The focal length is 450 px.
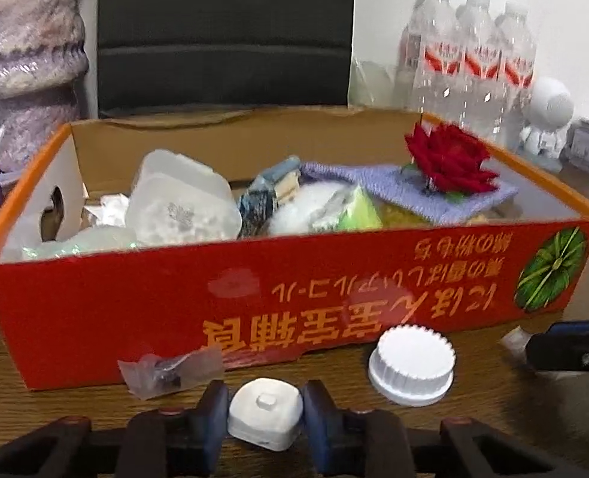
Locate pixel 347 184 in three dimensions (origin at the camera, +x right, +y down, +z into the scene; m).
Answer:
(0.032, -0.033, 0.266)

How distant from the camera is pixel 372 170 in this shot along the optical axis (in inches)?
10.61

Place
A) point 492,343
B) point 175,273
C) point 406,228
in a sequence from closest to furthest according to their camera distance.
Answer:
1. point 175,273
2. point 406,228
3. point 492,343

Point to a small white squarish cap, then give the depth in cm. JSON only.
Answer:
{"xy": [264, 413], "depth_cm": 14.7}

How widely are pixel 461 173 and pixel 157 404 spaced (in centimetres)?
20.0

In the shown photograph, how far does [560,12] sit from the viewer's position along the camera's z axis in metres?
0.550

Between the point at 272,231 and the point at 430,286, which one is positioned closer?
the point at 430,286

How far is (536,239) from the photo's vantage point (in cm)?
21.3

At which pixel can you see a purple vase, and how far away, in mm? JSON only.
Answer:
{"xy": [28, 54], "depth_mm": 361}

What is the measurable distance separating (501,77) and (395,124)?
0.252 meters

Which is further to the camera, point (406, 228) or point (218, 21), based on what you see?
point (218, 21)

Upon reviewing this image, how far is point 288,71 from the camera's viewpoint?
432mm

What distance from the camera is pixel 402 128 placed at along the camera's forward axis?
415 millimetres

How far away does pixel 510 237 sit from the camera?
206 millimetres

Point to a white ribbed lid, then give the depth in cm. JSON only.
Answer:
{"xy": [412, 366], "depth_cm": 18.8}

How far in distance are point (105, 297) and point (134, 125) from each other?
225mm

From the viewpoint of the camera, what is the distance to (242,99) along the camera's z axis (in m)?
0.438

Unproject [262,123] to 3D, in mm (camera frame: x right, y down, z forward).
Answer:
(-27, -99, 375)

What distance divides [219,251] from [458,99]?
49.4cm

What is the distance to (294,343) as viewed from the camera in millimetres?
199

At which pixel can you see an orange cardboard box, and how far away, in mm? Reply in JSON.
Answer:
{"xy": [287, 298], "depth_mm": 183}
